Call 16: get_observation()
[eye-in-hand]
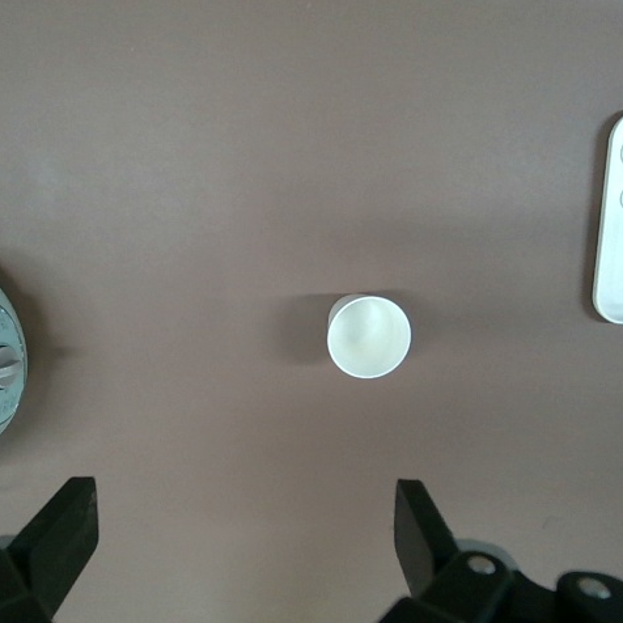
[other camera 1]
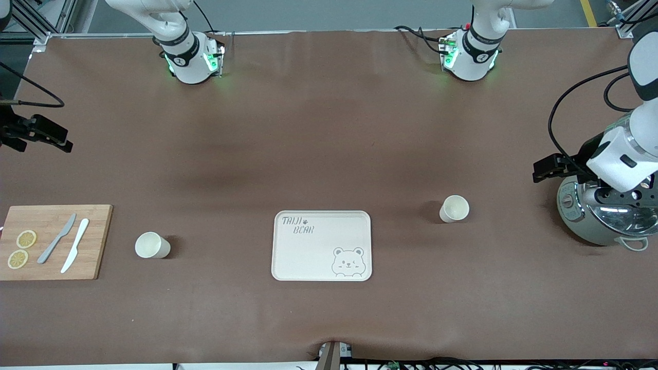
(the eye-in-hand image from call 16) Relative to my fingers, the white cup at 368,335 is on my right.
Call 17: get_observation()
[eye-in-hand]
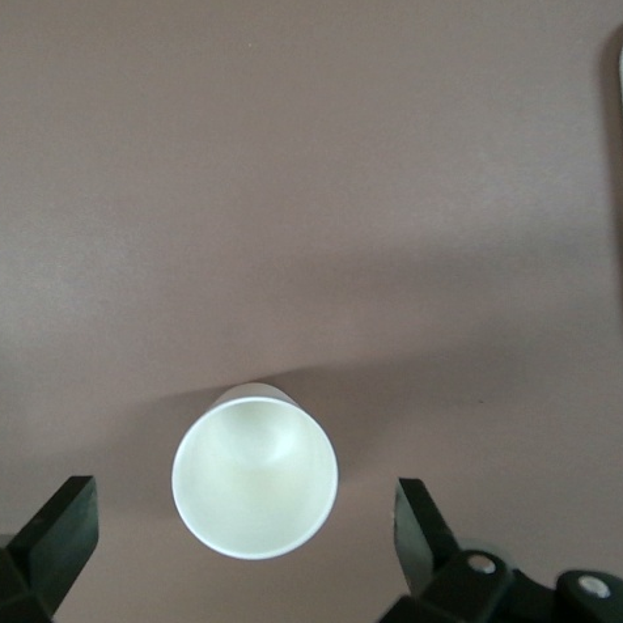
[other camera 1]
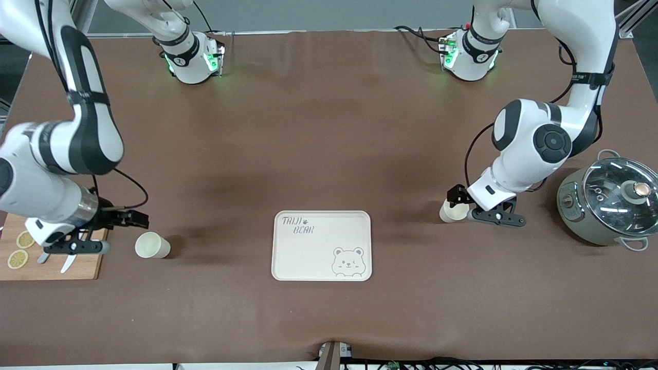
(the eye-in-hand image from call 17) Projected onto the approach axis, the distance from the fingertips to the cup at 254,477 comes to six inches.
